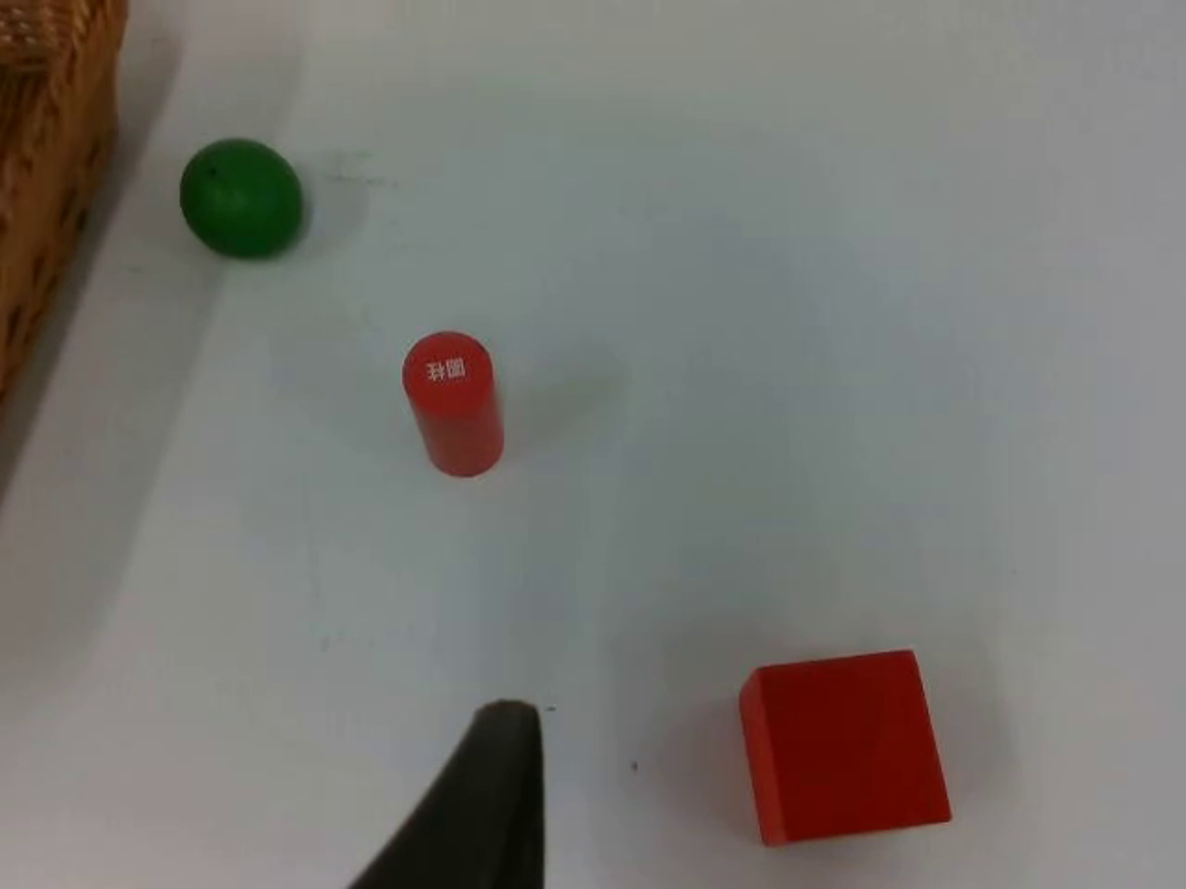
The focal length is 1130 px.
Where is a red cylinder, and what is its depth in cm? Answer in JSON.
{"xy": [453, 404], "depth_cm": 35.7}
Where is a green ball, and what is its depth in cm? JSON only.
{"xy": [241, 197], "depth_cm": 41.8}
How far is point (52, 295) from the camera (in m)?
0.439
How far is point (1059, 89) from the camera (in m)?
0.472
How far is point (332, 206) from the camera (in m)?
0.458
